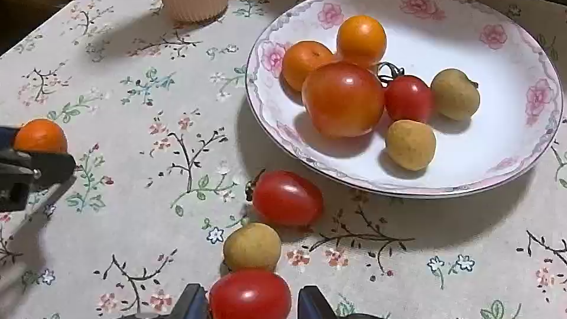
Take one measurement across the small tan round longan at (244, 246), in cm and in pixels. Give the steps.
Physical span ~ 2.6 cm
Edges: (223, 247), (281, 246)
Span in pixels = sqrt((281 - 223)**2 + (247 - 246)**2) = 58 px
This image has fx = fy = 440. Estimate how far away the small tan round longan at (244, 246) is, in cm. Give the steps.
Depth = focal length * physical span / span in pixels = 440 * 2.6 / 58 = 19.7 cm
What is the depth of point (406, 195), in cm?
17.5
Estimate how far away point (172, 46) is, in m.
0.33
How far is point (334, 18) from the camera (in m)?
0.28
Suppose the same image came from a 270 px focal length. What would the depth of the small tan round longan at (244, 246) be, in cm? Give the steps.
Depth = focal length * physical span / span in pixels = 270 * 2.6 / 58 = 12.1 cm
